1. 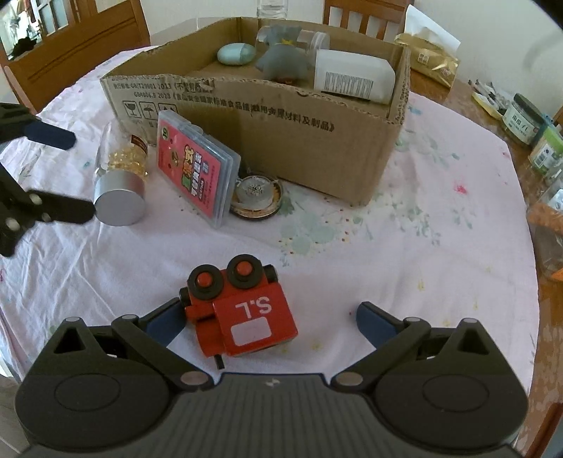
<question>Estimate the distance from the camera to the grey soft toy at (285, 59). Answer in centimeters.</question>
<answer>It's 22.8 cm away.</answer>
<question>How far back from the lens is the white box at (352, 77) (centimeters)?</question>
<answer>21.7 cm, roughly.</answer>
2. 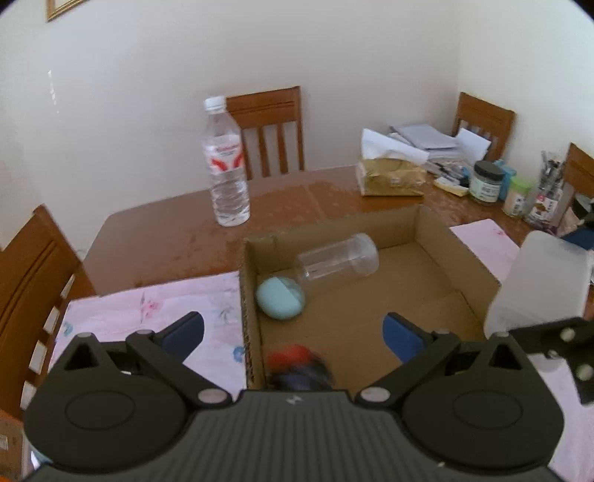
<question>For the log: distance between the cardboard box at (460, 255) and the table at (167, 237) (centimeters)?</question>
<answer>Close to 46.8 cm.</answer>
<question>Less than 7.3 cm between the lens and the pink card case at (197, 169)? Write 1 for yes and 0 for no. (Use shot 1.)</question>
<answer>0</answer>
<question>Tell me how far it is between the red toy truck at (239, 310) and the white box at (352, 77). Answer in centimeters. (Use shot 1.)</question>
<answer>About 23.9 cm apart.</answer>
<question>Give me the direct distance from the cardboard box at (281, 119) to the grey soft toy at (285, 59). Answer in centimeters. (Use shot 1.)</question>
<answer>Somewhere around 14.5 cm.</answer>
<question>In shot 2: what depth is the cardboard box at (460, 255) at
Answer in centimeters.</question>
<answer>Estimated at 28.3 cm.</answer>
